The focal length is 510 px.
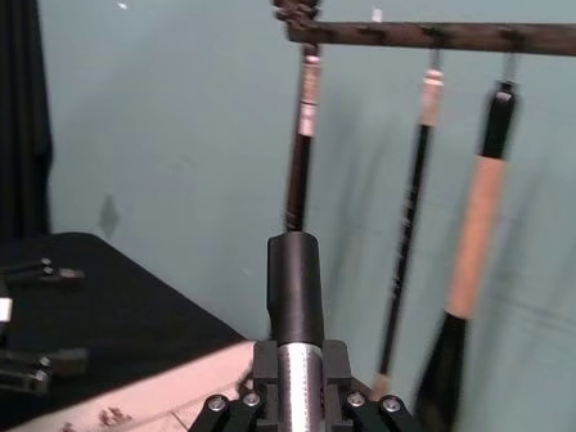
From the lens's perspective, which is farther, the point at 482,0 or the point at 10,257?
the point at 10,257

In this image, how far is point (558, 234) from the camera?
36.0cm

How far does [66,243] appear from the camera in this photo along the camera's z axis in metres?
0.728

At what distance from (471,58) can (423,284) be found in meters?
0.190

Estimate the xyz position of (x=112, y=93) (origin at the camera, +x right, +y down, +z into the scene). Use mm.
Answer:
(-268, -188, 758)

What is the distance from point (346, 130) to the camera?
48.9 centimetres

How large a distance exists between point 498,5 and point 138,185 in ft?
1.783

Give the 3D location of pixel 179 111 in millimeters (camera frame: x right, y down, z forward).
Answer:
(-140, -135, 644)

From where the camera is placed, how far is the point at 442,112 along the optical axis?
16.07 inches

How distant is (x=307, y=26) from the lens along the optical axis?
1.151 feet

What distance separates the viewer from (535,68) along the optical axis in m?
0.356

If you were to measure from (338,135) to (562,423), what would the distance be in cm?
30.2

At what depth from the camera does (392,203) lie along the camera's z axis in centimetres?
46.0

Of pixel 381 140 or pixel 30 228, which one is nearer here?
pixel 381 140

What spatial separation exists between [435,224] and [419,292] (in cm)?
6.2

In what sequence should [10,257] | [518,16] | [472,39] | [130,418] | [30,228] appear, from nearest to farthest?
[472,39], [518,16], [130,418], [10,257], [30,228]

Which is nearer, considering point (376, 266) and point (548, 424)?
point (548, 424)

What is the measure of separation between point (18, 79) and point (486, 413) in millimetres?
883

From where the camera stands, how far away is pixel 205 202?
0.635m

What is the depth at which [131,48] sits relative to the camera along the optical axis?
701 millimetres

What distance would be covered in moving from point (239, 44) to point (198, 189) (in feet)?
0.617

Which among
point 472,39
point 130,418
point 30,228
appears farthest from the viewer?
point 30,228

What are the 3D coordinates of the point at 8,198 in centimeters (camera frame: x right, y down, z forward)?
(-51.9, -3.3, 92.3)
